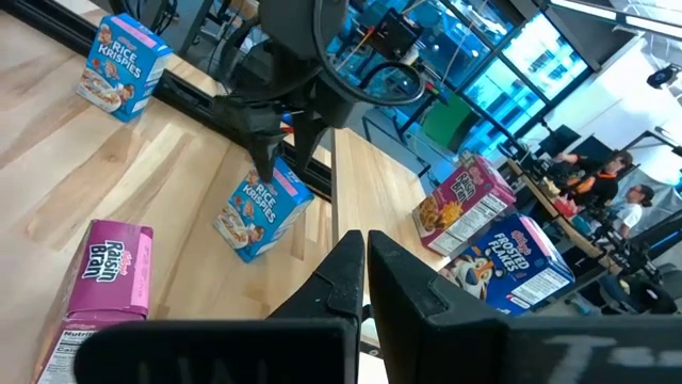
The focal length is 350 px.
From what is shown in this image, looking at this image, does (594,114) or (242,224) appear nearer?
(242,224)

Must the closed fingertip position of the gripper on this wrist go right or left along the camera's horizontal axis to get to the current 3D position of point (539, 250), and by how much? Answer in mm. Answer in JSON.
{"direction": "right", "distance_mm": 178}

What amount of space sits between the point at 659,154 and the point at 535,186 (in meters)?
1.175

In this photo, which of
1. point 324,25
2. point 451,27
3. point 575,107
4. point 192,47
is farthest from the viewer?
point 575,107

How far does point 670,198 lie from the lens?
305.1cm

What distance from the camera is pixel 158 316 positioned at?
0.332 metres

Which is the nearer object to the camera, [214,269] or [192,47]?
[214,269]

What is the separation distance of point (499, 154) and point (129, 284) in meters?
4.751

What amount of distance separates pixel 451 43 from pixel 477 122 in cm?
112.0

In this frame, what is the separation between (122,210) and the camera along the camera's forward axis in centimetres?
38.6

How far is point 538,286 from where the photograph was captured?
0.322 metres

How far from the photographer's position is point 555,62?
13.948 feet

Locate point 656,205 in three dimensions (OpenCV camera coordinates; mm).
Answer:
(2891, 155, 3092)

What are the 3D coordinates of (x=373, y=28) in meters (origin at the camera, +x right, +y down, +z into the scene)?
(0.361, -1.638, 3.520)

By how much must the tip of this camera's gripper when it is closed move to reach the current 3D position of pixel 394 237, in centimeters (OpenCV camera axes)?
(5.9, 4.2, 31.6)

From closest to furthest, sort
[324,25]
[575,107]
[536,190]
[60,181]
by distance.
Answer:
[324,25]
[60,181]
[536,190]
[575,107]

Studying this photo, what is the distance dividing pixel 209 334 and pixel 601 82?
5433 mm

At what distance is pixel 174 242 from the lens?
1.313 ft

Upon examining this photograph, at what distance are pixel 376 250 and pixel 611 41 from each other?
5.474 m

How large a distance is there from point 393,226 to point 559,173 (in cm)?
384.8

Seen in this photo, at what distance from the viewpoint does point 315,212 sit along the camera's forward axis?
2.072ft

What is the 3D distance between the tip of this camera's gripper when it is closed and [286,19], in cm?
21.0

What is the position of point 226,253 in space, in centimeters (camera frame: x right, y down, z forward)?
(-14.2, 8.2, 43.8)

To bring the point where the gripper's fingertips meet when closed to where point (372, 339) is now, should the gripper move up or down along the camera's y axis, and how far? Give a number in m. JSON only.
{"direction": "down", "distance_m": 0.102}

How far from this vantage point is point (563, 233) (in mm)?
3225

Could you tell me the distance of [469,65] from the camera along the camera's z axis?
13.512ft

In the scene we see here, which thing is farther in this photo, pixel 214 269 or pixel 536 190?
pixel 536 190
